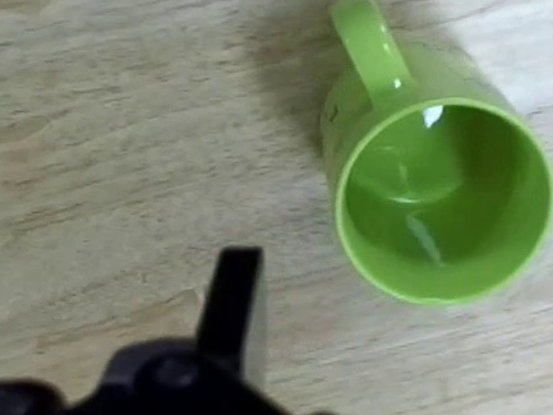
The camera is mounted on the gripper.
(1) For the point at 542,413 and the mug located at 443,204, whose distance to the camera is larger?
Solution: Looks like the point at 542,413.
